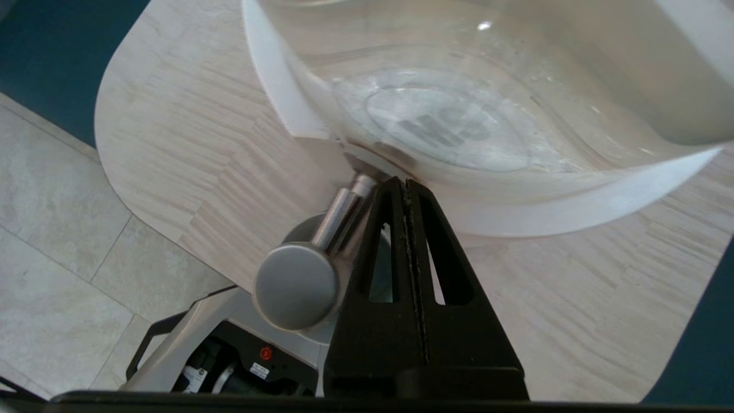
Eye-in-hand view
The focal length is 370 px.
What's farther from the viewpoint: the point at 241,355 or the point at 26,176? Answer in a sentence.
Between the point at 26,176 and the point at 241,355, the one that lies farther from the camera is the point at 26,176.
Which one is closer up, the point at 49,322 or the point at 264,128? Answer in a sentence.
Between the point at 49,322 and the point at 264,128, the lens is nearest to the point at 264,128.
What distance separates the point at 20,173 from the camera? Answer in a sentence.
The distance from the camera to the point at 20,173 is 1.35 m.
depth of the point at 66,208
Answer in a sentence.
From where the picture was taken, the point at 66,208 is about 1.31 m away.
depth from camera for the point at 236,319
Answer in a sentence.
The distance from the camera to the point at 236,319 comes out to 0.90 m.
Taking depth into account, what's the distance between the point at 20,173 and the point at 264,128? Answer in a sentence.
Measured in 3D, the distance from the point at 20,173 to the point at 264,128 is 1.52 m.
